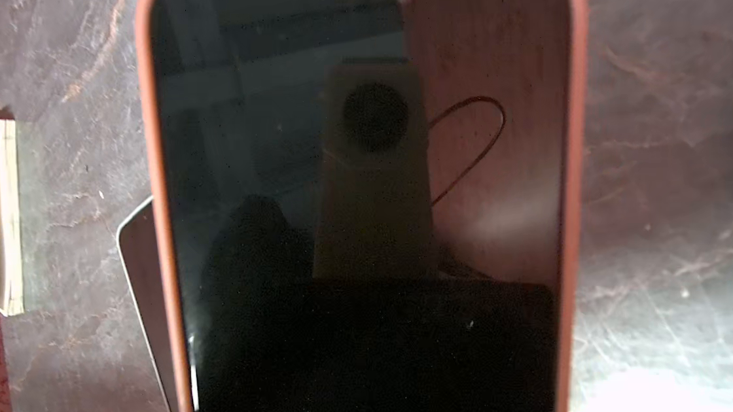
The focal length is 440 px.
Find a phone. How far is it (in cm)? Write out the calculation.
Position in the image: (365, 68)
Edge pixels: (160, 268), (574, 266)
Size in pixels = sqrt((574 - 160)**2 + (268 - 266)**2) = 414 px
Actual size ~ 7.5 cm
Depth = focal length * actual size / size in pixels = 440 * 7.5 / 414 = 8.0 cm
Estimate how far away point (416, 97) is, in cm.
7.6
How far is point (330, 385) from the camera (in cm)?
8.6
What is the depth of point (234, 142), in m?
0.08
